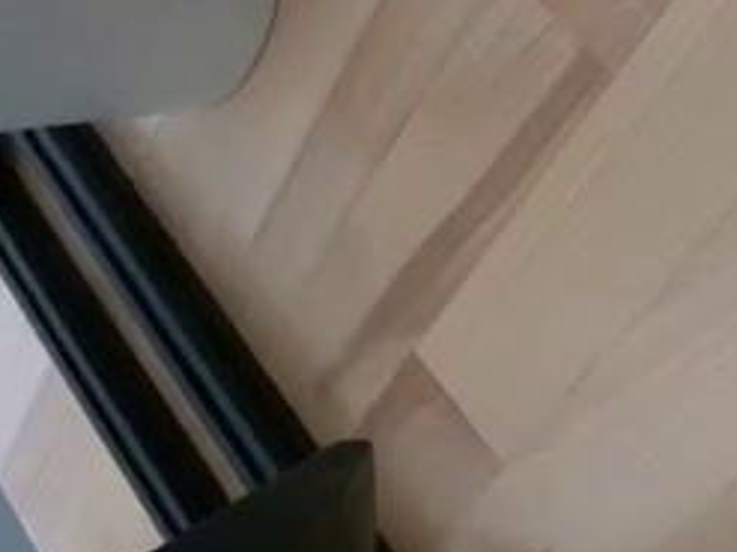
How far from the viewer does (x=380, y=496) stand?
31.3 cm

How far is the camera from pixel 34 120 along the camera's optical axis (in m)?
0.308

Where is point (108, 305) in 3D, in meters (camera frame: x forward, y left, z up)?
(0.385, 0.096, -0.012)

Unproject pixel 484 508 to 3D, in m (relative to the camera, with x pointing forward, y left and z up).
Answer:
(0.283, -0.035, -0.069)

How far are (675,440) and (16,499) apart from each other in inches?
13.14

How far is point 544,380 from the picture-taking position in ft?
0.869

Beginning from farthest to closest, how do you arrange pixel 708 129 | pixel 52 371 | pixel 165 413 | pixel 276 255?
pixel 52 371
pixel 165 413
pixel 276 255
pixel 708 129

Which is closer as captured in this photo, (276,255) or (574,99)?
(574,99)

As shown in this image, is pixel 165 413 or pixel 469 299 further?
pixel 165 413

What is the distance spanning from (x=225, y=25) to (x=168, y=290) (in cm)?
9.7

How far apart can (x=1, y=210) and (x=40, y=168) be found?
0.034 m

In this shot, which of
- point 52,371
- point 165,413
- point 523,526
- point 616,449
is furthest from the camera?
point 52,371

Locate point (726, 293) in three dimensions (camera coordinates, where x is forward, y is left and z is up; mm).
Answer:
(225, -87, -4)

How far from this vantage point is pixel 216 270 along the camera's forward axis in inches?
14.16

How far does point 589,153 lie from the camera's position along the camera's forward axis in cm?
24.9

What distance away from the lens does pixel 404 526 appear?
306mm

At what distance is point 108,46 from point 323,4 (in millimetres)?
65

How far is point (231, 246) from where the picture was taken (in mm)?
353

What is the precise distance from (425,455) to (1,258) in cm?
21.0

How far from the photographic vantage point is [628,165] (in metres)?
0.242

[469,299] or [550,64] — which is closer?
[550,64]

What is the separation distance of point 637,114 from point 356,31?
10.1 centimetres

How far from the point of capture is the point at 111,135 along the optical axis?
397 mm
